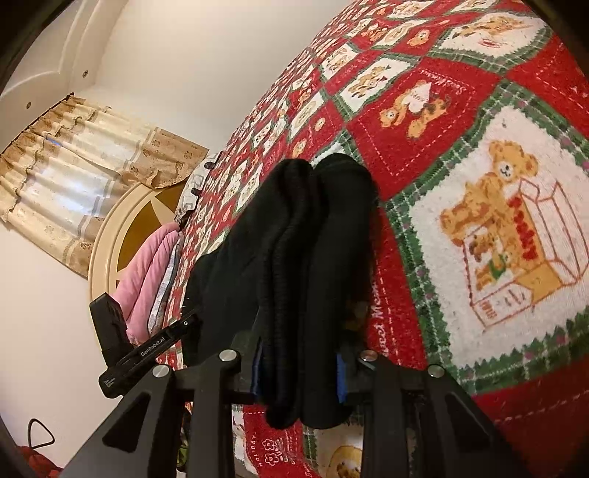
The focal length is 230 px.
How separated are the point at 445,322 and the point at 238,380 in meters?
0.08

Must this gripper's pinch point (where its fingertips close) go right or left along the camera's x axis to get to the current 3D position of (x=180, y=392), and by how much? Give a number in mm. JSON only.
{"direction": "left", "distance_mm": 42}

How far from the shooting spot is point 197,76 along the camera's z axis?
4.916 feet

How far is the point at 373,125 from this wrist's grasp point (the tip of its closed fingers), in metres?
0.14

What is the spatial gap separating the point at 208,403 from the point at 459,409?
7.8cm

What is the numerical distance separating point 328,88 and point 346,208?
25.6cm

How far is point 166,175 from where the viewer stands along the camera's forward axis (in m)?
1.46

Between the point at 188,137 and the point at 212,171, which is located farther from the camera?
the point at 188,137

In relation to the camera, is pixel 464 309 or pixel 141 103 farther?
pixel 141 103

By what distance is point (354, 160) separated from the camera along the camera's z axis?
13.3cm

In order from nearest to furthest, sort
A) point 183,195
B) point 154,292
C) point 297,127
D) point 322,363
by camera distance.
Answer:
point 322,363
point 297,127
point 154,292
point 183,195

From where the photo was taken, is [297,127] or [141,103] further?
[141,103]

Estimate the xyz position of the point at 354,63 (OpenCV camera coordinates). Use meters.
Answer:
(0.082, -0.269, 0.227)

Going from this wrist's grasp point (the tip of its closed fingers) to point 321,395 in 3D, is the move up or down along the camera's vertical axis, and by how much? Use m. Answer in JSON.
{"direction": "down", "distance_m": 0.021}

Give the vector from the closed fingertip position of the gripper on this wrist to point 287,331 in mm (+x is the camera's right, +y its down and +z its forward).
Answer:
(-5, -4, -40)

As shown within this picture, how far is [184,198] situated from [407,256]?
1.32 metres

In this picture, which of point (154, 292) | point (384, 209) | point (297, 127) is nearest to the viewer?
point (384, 209)

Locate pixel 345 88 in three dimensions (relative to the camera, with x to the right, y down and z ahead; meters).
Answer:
(0.057, -0.191, 0.206)

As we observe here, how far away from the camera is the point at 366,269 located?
111mm

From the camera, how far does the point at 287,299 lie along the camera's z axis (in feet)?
0.32

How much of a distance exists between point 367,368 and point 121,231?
5.009 ft

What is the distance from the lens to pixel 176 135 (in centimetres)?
169.9

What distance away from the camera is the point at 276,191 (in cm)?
12.5

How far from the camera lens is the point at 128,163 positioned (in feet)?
4.29

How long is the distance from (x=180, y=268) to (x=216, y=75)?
1.90 meters

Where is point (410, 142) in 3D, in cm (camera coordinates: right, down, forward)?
(6.5, -6.3, 10.6)

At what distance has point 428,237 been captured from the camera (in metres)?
0.09
